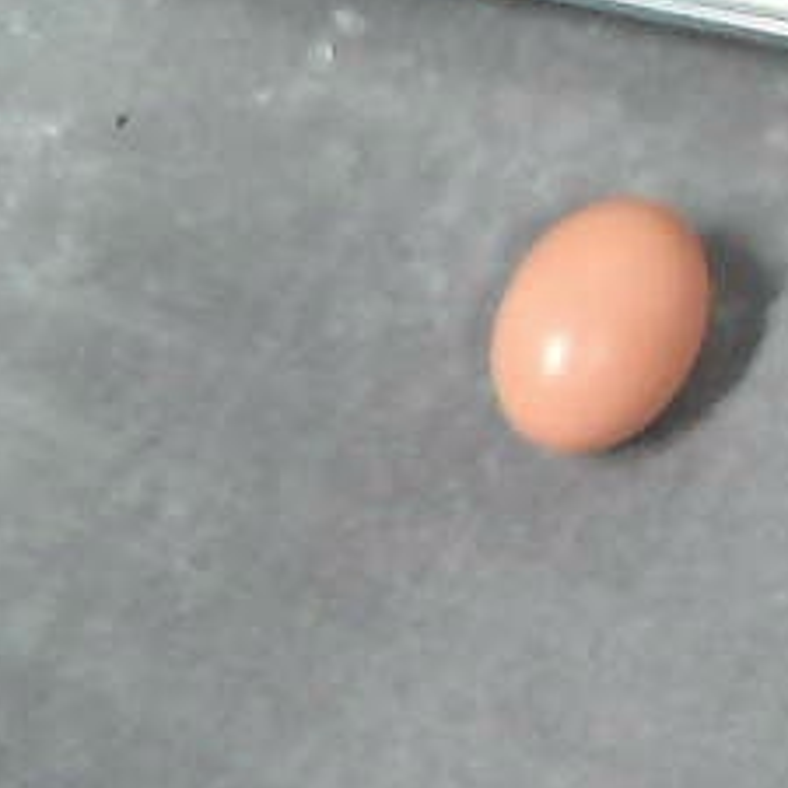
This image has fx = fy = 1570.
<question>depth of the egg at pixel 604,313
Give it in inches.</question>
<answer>12.7</answer>
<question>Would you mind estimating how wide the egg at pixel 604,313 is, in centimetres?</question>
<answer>4.2</answer>
